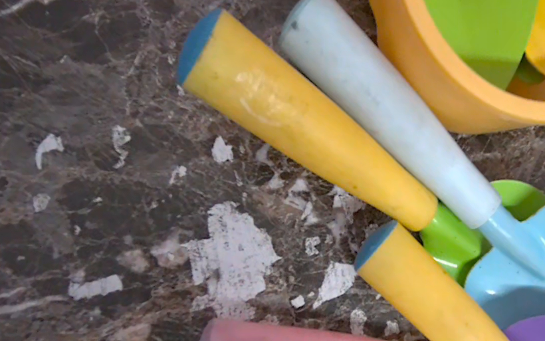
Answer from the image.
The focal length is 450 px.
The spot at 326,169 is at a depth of 6.3 inches.
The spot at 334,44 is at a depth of 6.5 inches.
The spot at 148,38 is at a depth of 8.0 inches.
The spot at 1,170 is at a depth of 7.6 inches.
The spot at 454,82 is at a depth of 5.3 inches.
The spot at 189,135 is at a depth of 7.7 inches.
